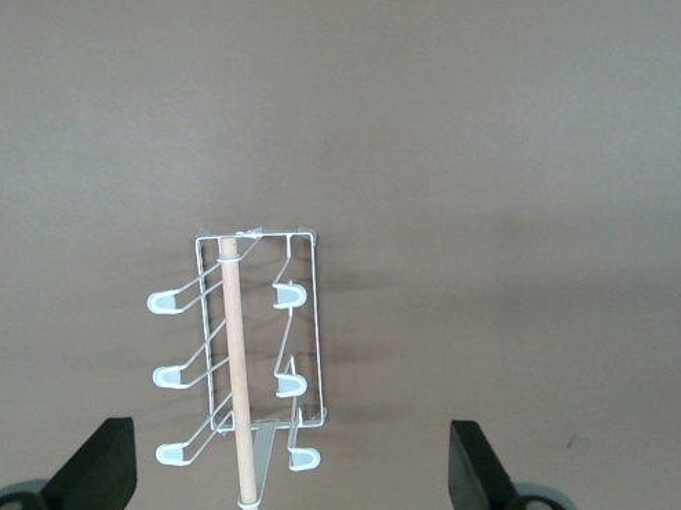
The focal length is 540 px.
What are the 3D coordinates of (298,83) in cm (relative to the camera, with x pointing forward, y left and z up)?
(58.0, 4.6, 18.8)

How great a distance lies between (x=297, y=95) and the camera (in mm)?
582

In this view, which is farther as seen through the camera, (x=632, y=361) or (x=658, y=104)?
(x=632, y=361)

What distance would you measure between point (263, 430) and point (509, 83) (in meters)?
0.475

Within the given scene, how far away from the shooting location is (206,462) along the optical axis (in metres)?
0.639

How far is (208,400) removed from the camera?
0.624 meters

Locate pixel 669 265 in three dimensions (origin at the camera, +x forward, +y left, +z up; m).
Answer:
(0.619, -0.376, -0.012)

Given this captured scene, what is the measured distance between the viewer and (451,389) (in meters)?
0.632

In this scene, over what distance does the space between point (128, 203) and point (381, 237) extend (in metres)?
0.287

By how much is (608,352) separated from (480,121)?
308mm

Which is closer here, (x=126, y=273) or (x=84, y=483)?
(x=84, y=483)

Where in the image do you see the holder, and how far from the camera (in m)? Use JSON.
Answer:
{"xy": [241, 370], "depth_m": 0.443}

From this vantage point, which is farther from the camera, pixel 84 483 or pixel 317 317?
pixel 317 317

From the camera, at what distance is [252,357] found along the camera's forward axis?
620 mm

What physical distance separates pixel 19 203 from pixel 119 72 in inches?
7.34

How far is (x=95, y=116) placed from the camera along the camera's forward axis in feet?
1.902

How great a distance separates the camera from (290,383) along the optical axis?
0.463 metres

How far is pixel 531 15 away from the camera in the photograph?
1.892 feet
